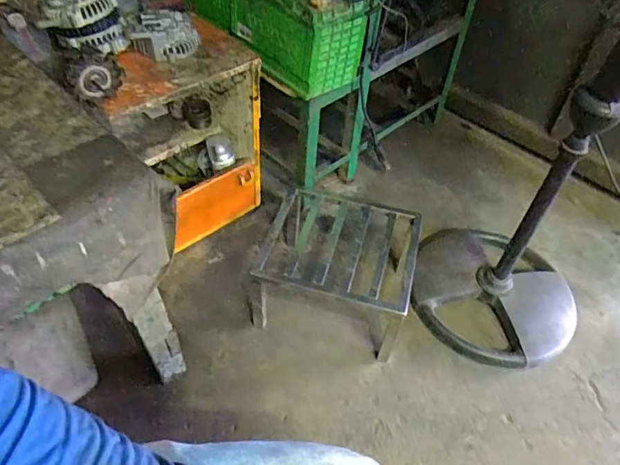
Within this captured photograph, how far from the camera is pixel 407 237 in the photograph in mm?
1230

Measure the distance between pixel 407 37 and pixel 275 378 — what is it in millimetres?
953

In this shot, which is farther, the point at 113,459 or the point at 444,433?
the point at 444,433

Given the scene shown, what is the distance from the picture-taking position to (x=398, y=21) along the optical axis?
1.246m

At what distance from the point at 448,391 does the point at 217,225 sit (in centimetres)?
73.6

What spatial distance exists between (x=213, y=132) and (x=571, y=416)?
1.126m

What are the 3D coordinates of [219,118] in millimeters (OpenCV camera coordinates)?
(-256, -320, 1387)

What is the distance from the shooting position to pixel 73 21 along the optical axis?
1.017 m

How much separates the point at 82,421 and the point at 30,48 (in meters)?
0.929

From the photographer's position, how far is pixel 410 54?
4.556ft

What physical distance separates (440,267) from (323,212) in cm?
38.8

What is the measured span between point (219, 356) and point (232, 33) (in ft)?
2.713

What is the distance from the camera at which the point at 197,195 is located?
48.90 inches

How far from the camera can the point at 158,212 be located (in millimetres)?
757

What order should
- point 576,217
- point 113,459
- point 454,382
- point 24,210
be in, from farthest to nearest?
1. point 576,217
2. point 454,382
3. point 24,210
4. point 113,459

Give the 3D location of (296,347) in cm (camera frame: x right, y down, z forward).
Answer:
(-3.3, 27.9, 119.5)

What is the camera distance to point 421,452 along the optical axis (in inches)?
41.03

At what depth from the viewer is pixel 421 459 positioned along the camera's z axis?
1035 millimetres

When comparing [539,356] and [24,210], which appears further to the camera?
[539,356]

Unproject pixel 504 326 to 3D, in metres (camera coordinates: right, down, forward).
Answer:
(0.478, 0.230, 1.211)

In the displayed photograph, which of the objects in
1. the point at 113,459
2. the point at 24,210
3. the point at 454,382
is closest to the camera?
the point at 113,459

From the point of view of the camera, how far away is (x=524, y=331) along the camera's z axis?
1.192m

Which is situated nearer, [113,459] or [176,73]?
[113,459]
